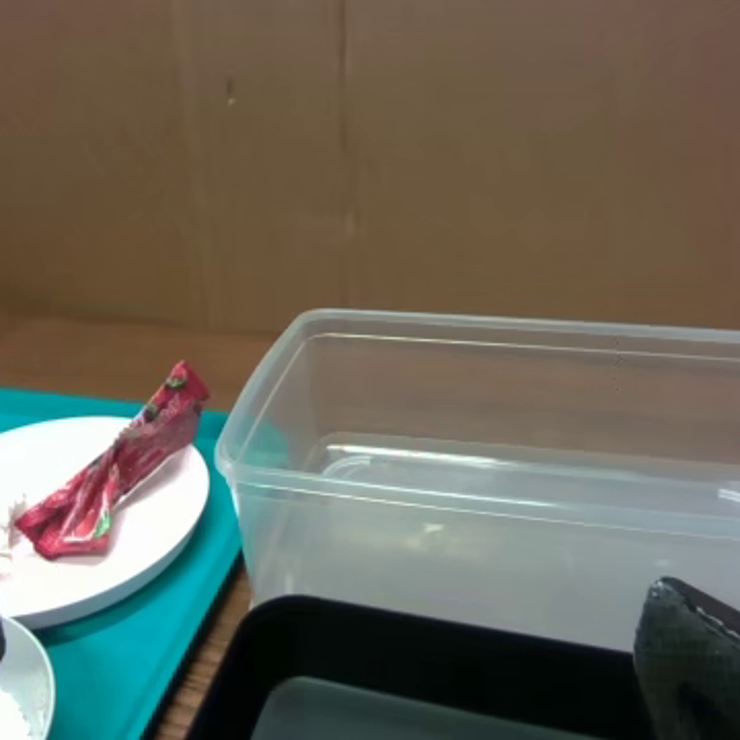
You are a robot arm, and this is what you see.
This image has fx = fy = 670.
fingers to the teal tray @ (118, 650) how far
Use inches. No need to be exact. Use a full sentence. Answer: From the fingertips, the distance to the teal tray @ (118, 650) comes to 10 inches.
what's the forward distance to the white plate @ (29, 459) from the fingertips along the tool axis
Use inches. No need to be exact. Use a full sentence. Answer: Projected onto the approach axis, the distance from the fingertips to the white plate @ (29, 459) comes to 12 inches.
Need the left-right offset of the white plate @ (29, 459) wrt the fingertips. Use inches. No need to be exact. Use a full sentence. Answer: The side-to-side move that centers the gripper on the white plate @ (29, 459) is 8 inches to the left.
